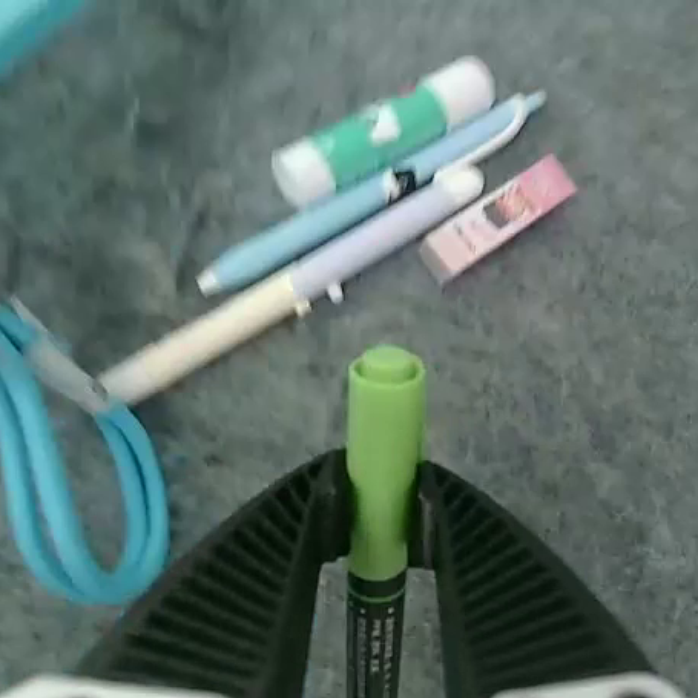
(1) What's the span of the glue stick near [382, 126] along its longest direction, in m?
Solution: approximately 0.086 m
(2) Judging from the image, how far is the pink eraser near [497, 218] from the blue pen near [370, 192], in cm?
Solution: approximately 4.4 cm
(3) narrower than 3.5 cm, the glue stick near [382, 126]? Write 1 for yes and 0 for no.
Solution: 1
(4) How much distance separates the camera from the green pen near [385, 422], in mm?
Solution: approximately 123 mm
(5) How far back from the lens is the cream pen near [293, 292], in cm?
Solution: approximately 21.7 cm
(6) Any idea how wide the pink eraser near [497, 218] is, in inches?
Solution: approximately 0.7 in
